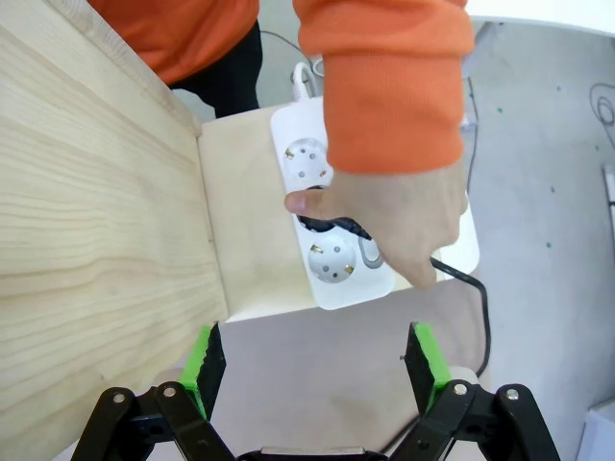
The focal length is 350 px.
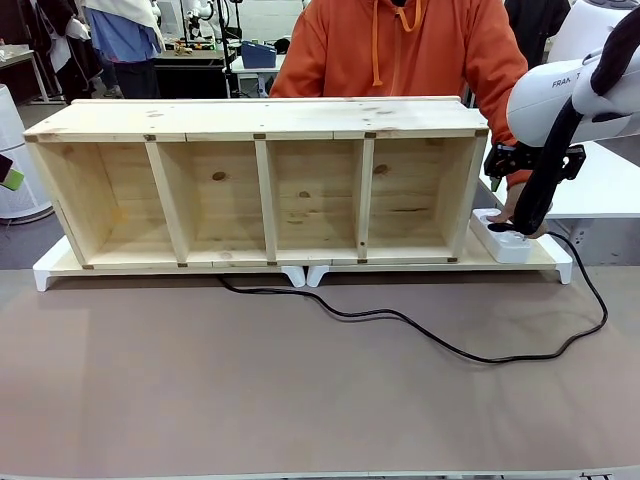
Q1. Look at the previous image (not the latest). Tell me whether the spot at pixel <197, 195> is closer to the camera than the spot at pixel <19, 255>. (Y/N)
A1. N

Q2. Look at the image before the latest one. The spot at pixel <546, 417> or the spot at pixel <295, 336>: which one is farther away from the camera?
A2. The spot at pixel <546, 417>

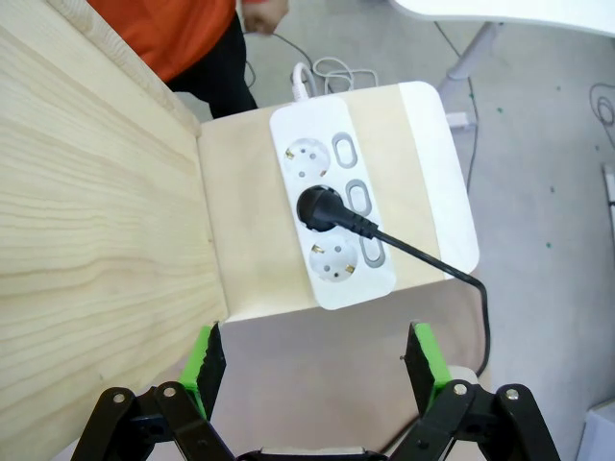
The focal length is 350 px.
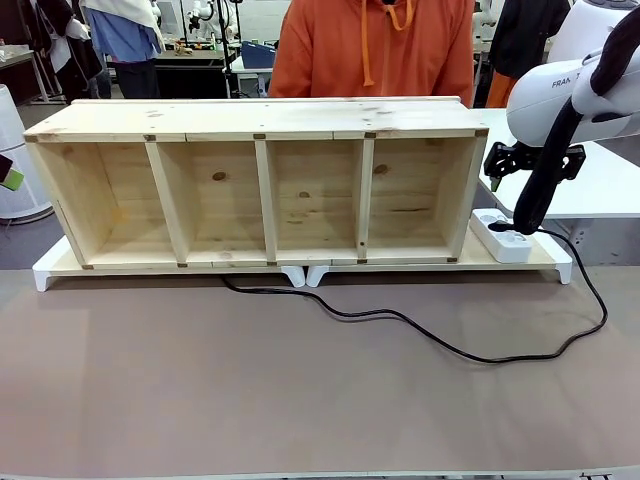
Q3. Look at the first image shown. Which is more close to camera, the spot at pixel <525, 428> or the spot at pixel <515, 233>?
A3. The spot at pixel <525, 428>

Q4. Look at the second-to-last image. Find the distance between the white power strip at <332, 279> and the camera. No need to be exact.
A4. Approx. 0.28 m

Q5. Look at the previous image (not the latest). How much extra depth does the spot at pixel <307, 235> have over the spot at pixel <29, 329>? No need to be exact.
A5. Approx. 0.20 m

